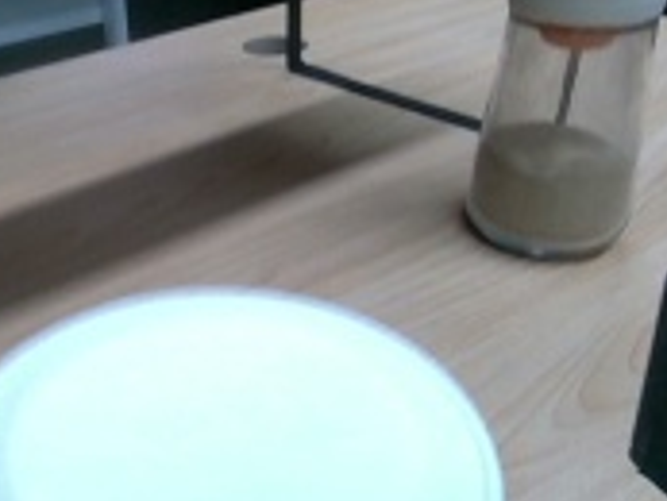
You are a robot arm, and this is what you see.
(1) which of pixel column 25, row 94 and pixel column 426, row 483 does the camera see from farther away
Solution: Comparing how far pixel column 25, row 94 and pixel column 426, row 483 are from the camera, the farther is pixel column 25, row 94.
(2) Please tell me the depth of pixel column 503, row 421 as seen from the camera.
Solution: Relative to the camera, pixel column 503, row 421 sits at a depth of 23.3 cm.
(3) Could you estimate how far pixel column 9, row 5 is from the camera?
Solution: The camera sees pixel column 9, row 5 at a depth of 168.7 cm.
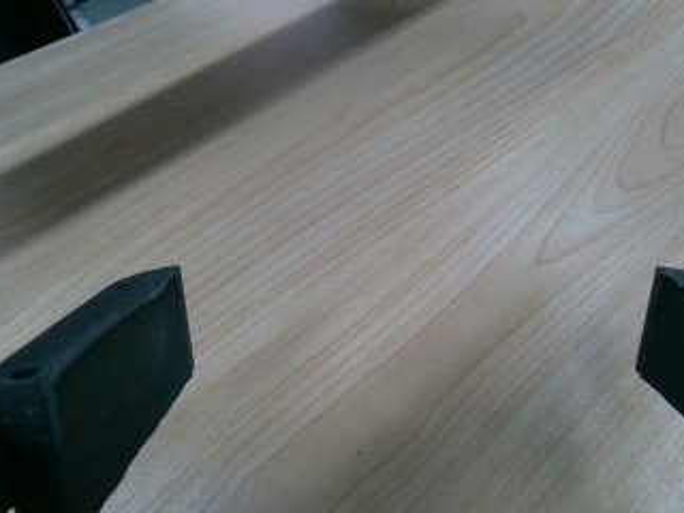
(4) which of pixel column 646, row 396 and pixel column 490, row 80 does the camera see from farther away
Solution: Comparing how far pixel column 646, row 396 and pixel column 490, row 80 are from the camera, the farther is pixel column 490, row 80.
(5) Please tell me the depth of pixel column 142, row 54 as seen from the camera.
Solution: Relative to the camera, pixel column 142, row 54 sits at a depth of 30.3 cm.
(6) Could you estimate how far pixel column 576, row 394 is from the camera?
Solution: The camera sees pixel column 576, row 394 at a depth of 10.7 cm.
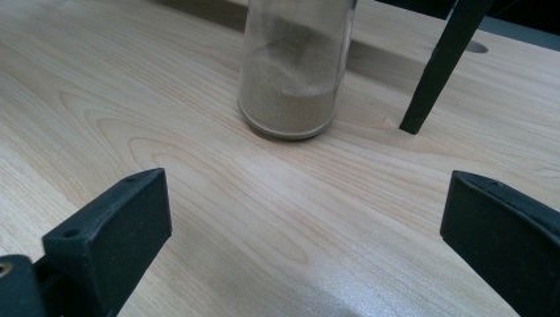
(7) which of pixel column 107, row 114 and pixel column 151, row 61 does the camera see from farther away
Solution: Comparing how far pixel column 107, row 114 and pixel column 151, row 61 are from the camera, the farther is pixel column 151, row 61.
(8) Please tell me the depth of pixel column 71, row 69 as seen from the camera.
Solution: Relative to the camera, pixel column 71, row 69 sits at a depth of 18.2 cm.
(9) Could you estimate how far pixel column 457, row 48 is from the camera?
Solution: The camera sees pixel column 457, row 48 at a depth of 13.5 cm.
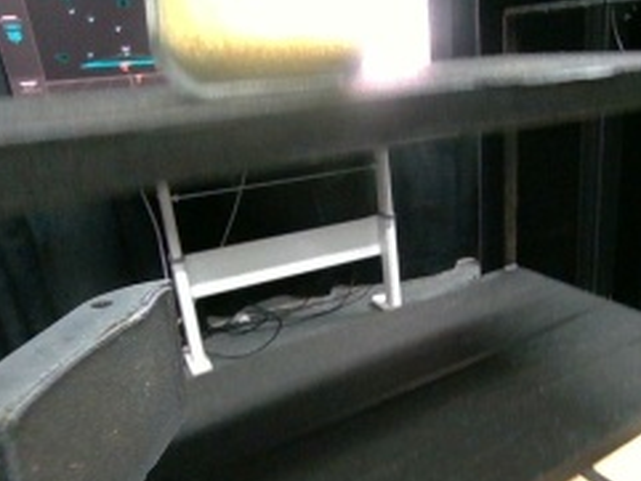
(10) which of pixel column 496, row 25 and pixel column 267, row 466 does the camera see from farther away
Solution: Comparing how far pixel column 496, row 25 and pixel column 267, row 466 are from the camera, the farther is pixel column 496, row 25.
(11) Please tell me the depth of pixel column 222, row 213 as seen from the camera.
Solution: Relative to the camera, pixel column 222, row 213 sits at a depth of 185.7 cm.
(12) Could you estimate how far pixel column 565, row 389 is from the camera?
Solution: The camera sees pixel column 565, row 389 at a depth of 25.7 cm.
